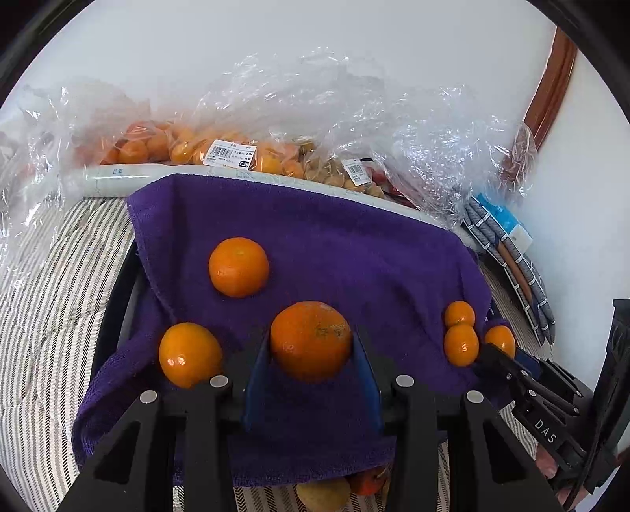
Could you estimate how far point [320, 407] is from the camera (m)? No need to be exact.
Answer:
about 0.13 meters
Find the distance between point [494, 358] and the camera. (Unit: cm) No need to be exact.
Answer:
about 14 centimeters
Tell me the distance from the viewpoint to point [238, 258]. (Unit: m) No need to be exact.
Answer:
about 0.14 meters
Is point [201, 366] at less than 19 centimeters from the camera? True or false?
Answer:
true
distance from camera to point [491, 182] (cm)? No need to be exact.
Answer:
about 24 centimeters
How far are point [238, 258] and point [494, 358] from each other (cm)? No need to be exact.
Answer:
about 20 centimeters
